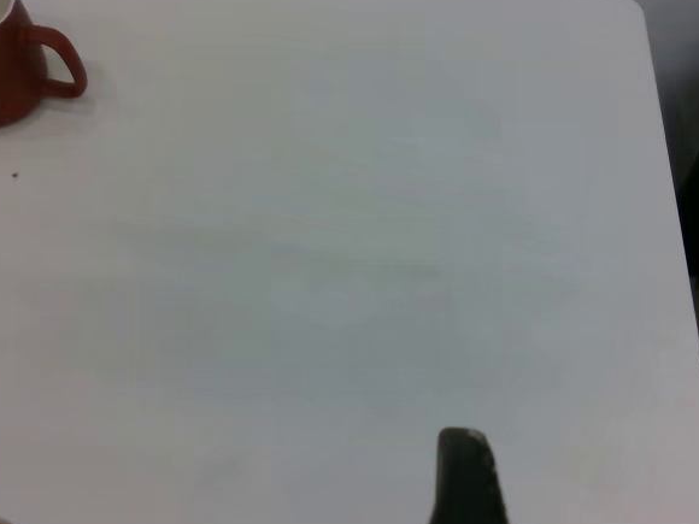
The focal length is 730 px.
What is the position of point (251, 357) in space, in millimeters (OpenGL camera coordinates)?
(-62, -60, -459)

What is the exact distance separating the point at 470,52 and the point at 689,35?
269mm

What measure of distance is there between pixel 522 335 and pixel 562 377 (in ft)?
0.120

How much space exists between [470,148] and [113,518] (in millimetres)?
360

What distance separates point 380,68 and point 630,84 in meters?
0.210

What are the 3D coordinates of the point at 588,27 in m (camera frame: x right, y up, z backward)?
(0.209, 0.206, -0.655)

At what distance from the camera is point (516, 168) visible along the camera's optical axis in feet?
1.845

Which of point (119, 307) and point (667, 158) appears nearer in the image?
point (119, 307)

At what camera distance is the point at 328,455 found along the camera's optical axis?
1.413 feet

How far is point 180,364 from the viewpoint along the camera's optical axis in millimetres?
451

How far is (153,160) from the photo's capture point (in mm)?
531

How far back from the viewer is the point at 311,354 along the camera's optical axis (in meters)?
0.464

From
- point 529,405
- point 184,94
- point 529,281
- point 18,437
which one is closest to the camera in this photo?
point 18,437

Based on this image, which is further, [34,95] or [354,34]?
[354,34]

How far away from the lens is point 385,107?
0.582 m

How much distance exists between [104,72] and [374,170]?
0.727ft

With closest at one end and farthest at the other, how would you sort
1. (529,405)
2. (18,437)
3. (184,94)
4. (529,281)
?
1. (18,437)
2. (529,405)
3. (529,281)
4. (184,94)

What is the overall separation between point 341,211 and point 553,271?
155 mm

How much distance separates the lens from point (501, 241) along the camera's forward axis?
0.525 meters

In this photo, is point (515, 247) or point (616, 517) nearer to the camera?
point (616, 517)

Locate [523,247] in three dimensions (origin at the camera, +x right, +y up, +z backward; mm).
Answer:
(124, 10, -525)

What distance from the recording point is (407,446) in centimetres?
43.9

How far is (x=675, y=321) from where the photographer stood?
505 mm
